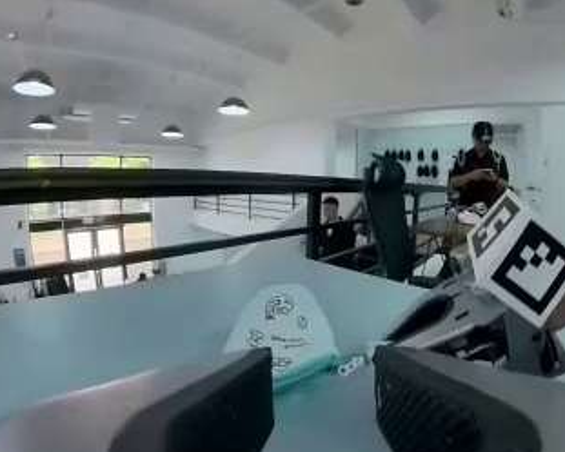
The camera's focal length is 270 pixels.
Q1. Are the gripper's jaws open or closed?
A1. The gripper's jaws are open, with a wide gap between them.

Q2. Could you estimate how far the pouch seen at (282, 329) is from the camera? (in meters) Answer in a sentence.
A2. Looking through the camera, the pouch seen at (282, 329) is about 0.36 m away.

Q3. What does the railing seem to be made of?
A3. Black-painted metal

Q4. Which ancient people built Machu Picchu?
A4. The Inca

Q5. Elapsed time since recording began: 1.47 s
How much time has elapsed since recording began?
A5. 1.47 seconds have elapsed since recording began.

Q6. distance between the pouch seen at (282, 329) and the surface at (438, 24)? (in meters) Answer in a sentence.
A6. distance from the pouch seen at (282, 329) to the surface at (438, 24) is roughly 4.90 m

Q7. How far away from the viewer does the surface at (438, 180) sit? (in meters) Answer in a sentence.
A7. The depth at the surface at (438, 180) is 5.14 m.

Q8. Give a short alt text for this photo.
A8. A gripper's two dark jaws reach toward a small white item with a teal edge, in a bright room with railings and people behind.

